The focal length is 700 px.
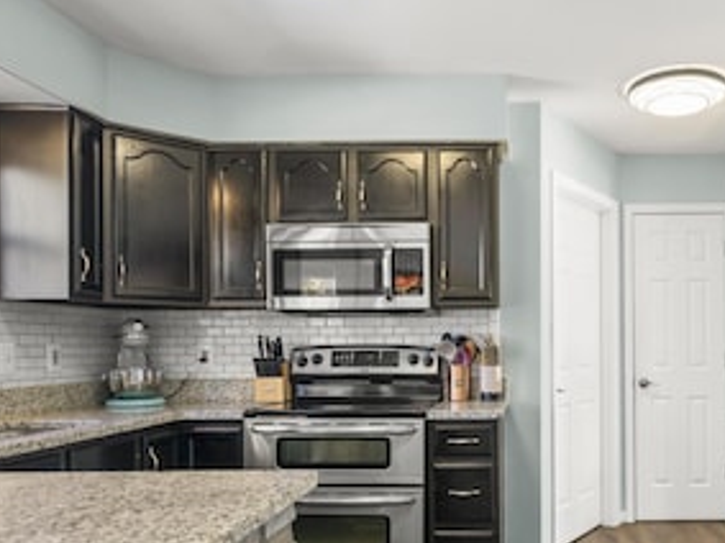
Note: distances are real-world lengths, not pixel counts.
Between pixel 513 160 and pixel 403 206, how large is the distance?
71 centimetres

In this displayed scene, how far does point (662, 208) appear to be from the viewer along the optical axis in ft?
14.6

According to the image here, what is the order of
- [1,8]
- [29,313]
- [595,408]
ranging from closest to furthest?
[1,8] < [29,313] < [595,408]

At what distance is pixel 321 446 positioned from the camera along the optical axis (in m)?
3.13

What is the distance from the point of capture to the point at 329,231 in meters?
3.54

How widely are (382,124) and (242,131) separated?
687 mm

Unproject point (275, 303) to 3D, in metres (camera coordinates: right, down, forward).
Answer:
(-0.38, 0.17, 3.57)

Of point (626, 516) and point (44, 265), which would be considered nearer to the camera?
point (44, 265)

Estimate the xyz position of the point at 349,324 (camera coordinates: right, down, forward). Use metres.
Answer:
(-0.04, 0.29, 3.79)

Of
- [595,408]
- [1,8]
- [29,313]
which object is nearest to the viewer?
[1,8]

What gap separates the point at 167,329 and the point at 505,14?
2379mm

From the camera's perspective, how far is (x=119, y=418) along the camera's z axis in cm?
309

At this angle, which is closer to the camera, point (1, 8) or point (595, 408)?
point (1, 8)

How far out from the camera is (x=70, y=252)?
333 centimetres

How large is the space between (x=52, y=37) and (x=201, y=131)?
71 cm

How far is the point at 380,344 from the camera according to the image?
3.72 meters

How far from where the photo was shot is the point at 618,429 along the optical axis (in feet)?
14.1

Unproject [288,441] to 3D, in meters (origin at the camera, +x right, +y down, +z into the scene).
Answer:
(-0.30, 0.76, 3.18)

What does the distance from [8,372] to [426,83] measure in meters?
2.23

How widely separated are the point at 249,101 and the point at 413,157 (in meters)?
0.83

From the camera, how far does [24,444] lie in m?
2.49

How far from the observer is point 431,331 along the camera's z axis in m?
3.70
